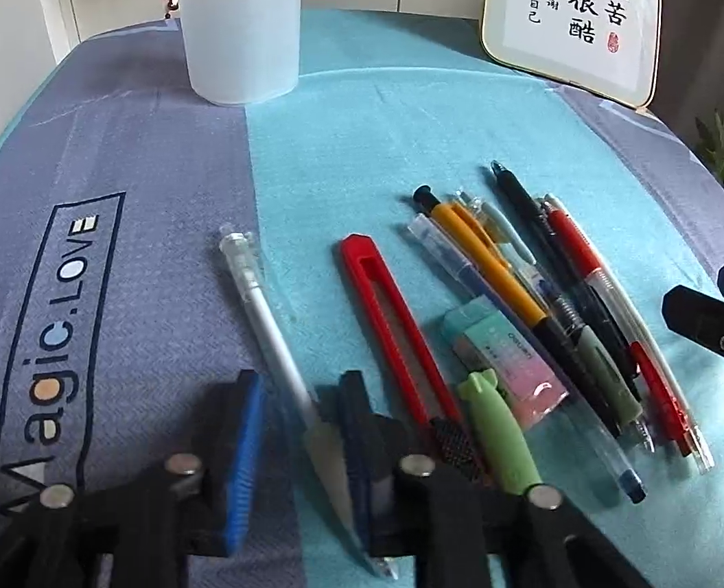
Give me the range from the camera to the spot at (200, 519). 6.3 centimeters
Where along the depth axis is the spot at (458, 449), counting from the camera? 11.5 centimeters
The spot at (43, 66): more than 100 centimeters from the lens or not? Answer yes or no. no
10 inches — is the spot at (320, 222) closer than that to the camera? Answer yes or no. yes
